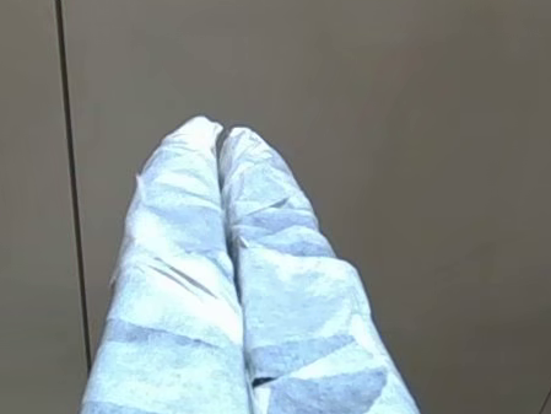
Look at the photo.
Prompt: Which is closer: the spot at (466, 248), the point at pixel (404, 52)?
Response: the point at pixel (404, 52)

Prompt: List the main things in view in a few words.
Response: two wrapped gripper fingers, smooth flat surface with seams

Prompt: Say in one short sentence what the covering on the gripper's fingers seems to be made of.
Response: It seems to be made of strips of paper-like tape.

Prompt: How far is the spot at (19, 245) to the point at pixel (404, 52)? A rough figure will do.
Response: about 0.33 metres

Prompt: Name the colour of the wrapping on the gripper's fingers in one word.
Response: white

